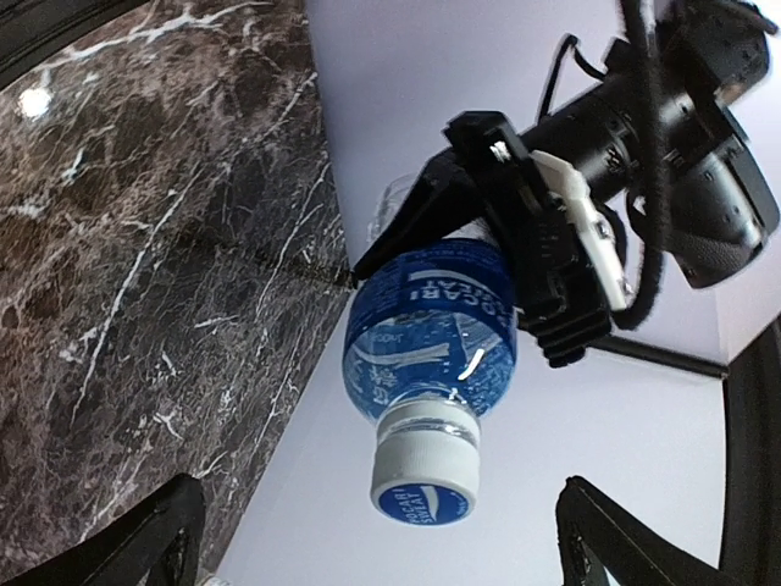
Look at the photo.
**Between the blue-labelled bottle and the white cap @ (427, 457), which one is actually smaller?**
The white cap.

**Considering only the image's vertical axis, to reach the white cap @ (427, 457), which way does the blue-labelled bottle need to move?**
Down.

